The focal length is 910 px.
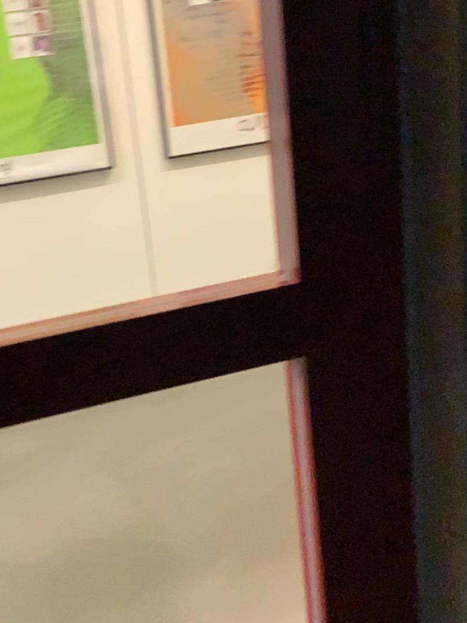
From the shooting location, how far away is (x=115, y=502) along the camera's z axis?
9.23 feet

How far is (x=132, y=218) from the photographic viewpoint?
3.76 meters

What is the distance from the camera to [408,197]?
1.03 meters

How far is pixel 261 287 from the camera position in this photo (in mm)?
1031

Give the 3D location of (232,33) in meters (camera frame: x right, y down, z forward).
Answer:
(-0.01, -1.14, 3.72)

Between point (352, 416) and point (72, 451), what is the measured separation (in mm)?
2188

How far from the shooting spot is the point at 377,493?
1.16 m

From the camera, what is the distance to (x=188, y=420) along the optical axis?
3.36m

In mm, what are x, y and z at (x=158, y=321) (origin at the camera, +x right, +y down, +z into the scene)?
(-82, 11, 994)

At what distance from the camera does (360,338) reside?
3.56 ft

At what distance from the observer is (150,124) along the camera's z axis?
368 centimetres

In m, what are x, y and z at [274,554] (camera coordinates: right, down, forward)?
(0.11, 0.67, 2.55)

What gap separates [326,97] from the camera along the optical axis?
3.24ft
